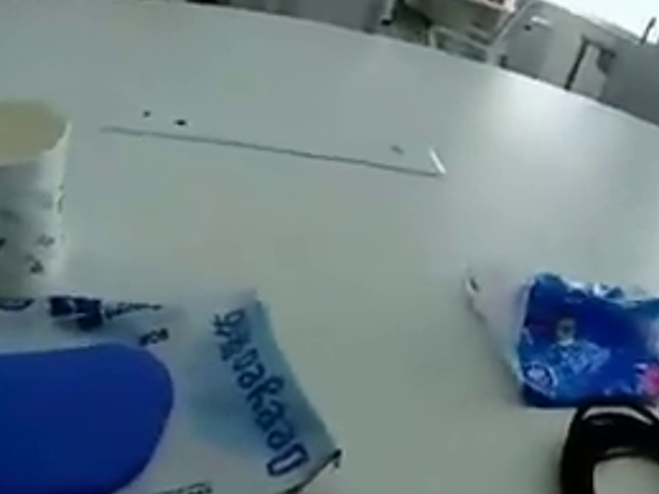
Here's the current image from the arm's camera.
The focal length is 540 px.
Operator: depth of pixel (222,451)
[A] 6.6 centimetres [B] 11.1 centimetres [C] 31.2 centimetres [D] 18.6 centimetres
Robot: D
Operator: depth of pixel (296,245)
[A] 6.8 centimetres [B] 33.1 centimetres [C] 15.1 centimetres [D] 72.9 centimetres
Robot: B
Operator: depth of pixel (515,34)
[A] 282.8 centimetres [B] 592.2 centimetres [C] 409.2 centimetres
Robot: A
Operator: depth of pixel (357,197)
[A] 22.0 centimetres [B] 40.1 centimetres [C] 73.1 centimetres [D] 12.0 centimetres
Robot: B
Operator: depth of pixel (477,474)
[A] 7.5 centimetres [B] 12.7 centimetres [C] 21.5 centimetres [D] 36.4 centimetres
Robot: C
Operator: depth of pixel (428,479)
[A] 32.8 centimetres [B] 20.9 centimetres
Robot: B
